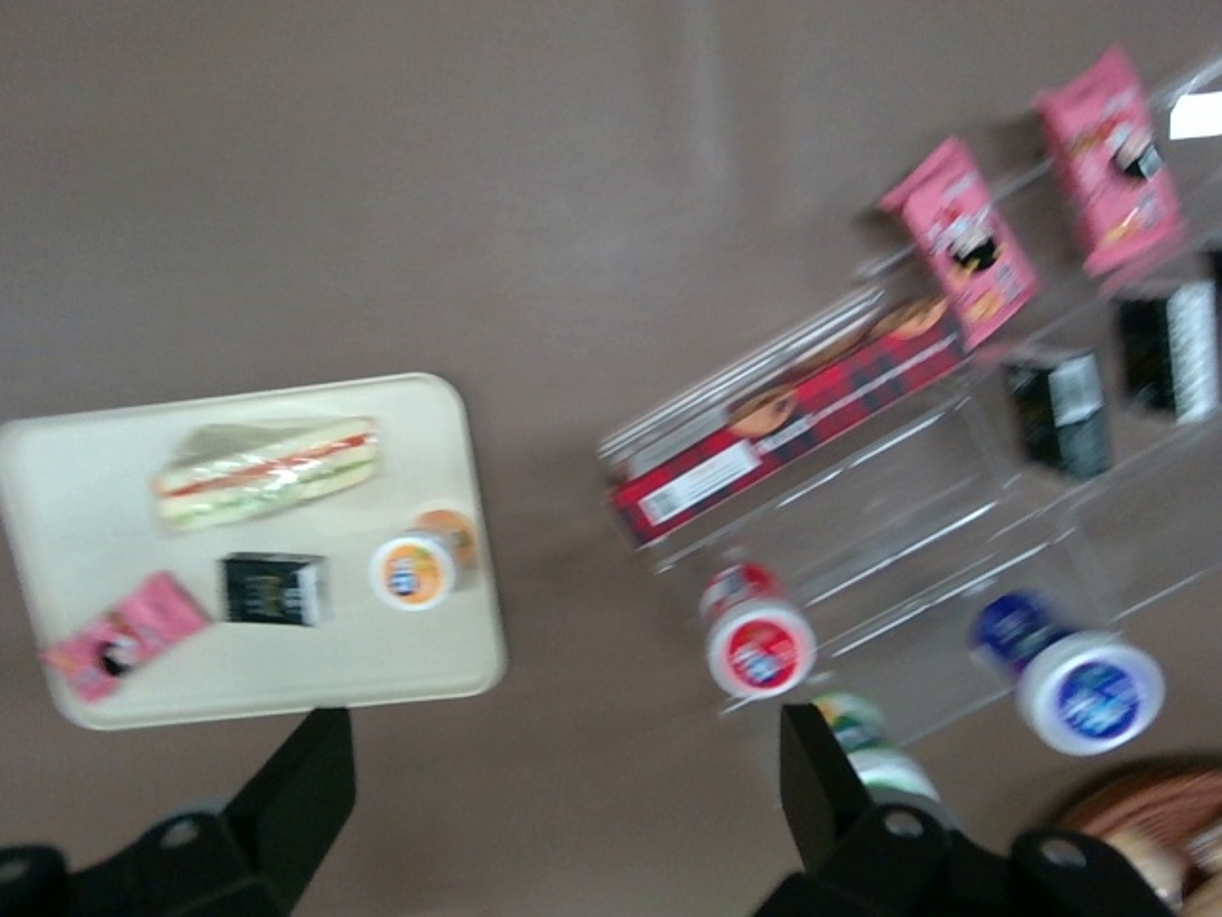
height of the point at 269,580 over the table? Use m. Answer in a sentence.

It's 0.029 meters up.

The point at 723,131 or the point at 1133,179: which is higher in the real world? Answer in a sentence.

It's the point at 1133,179.

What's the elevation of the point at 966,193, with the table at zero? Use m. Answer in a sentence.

It's 0.066 meters up.

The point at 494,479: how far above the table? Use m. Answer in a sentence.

It's 0.000 meters up.

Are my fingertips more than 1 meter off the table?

No

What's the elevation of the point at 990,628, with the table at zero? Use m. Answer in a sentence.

It's 0.168 meters up.

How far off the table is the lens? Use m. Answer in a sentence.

The camera is at 0.562 meters.

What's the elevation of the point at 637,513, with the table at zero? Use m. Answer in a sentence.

It's 0.111 meters up.

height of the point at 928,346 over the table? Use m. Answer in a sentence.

Its height is 0.111 meters.

